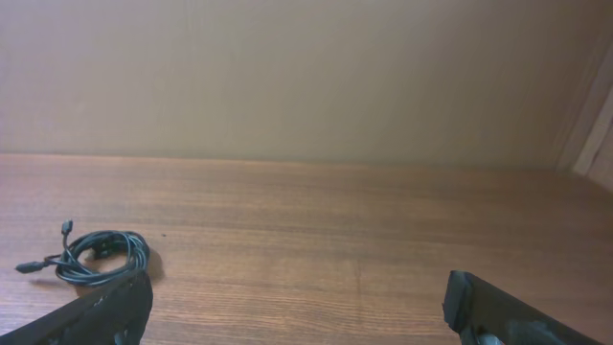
Sideways move to line up with the small plug near (29, 267), please. (Unit: cm)
left by 30.3
how much further does the gripper need to advance to be level with the small plug near (29, 267)
(Unit: cm) Leave out the unit.
19.0
